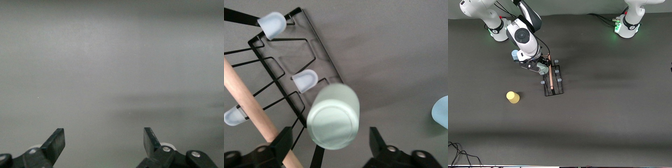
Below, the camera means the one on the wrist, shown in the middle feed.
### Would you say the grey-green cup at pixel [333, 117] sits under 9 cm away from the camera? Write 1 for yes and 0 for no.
0

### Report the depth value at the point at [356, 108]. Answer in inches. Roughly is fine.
7 in

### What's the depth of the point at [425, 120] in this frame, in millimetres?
322 mm

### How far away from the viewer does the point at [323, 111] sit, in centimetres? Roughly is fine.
15 cm

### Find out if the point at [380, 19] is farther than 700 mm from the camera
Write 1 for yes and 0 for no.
0

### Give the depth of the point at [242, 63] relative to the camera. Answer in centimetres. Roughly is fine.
29 cm

